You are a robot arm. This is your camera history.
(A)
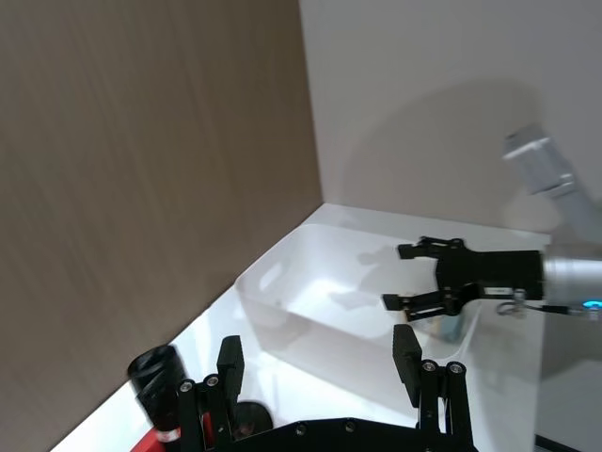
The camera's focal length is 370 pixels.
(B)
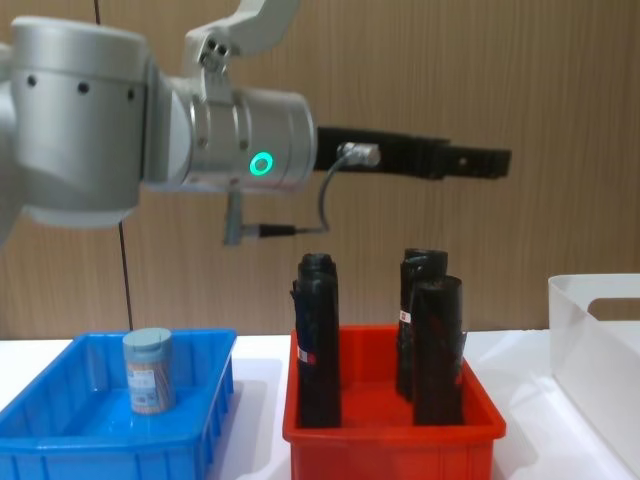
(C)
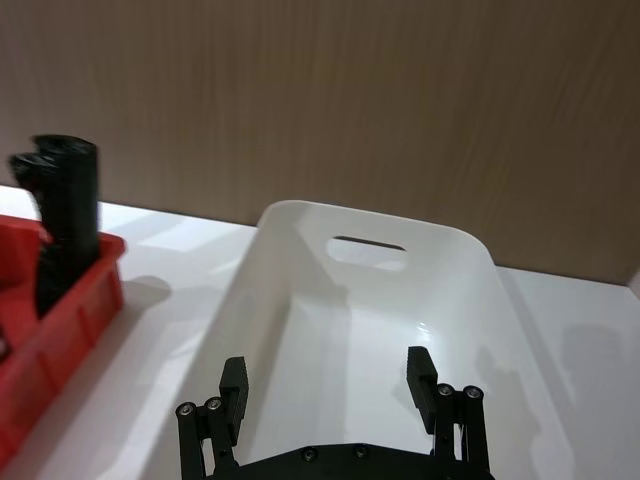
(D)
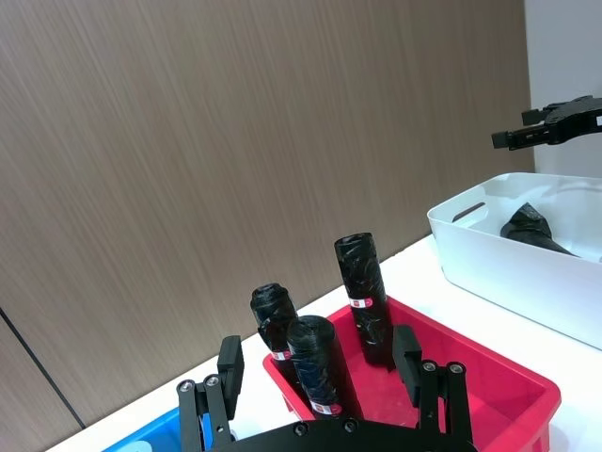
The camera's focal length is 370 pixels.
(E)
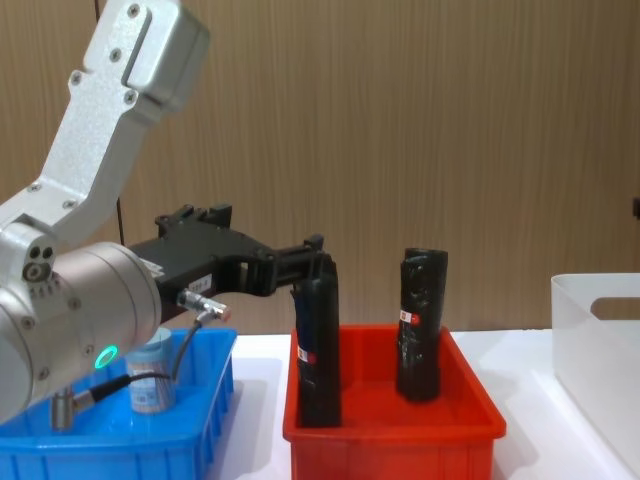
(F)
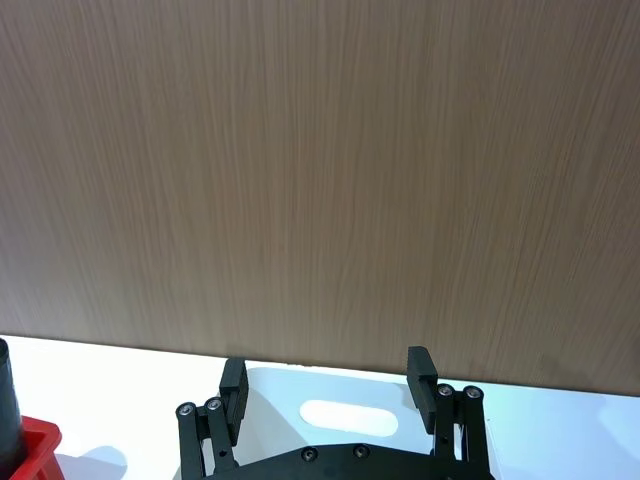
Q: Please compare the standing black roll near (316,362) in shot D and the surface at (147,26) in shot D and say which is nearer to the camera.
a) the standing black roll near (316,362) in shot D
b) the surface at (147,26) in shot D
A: a) the standing black roll near (316,362) in shot D
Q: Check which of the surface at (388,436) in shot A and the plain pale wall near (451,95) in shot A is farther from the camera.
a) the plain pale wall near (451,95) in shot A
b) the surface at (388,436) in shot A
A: a) the plain pale wall near (451,95) in shot A
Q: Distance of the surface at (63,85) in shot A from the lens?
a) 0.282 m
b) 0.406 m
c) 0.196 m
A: b) 0.406 m
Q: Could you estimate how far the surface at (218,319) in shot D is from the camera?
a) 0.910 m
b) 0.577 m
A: b) 0.577 m
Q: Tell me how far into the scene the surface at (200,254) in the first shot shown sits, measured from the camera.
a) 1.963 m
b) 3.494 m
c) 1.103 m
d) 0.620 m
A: d) 0.620 m
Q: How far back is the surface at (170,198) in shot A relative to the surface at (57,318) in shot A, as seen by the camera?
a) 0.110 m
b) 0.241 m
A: a) 0.110 m
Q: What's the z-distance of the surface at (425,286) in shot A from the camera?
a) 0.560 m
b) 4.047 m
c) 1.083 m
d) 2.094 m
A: a) 0.560 m
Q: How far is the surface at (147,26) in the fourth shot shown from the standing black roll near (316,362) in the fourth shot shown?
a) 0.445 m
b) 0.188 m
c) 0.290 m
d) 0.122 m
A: a) 0.445 m
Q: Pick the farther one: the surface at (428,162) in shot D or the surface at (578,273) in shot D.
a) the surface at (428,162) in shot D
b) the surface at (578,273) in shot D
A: a) the surface at (428,162) in shot D
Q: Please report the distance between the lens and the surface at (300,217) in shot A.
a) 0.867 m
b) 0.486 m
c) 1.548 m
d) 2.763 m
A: a) 0.867 m
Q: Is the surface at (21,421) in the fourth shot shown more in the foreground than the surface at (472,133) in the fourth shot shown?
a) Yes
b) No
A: a) Yes
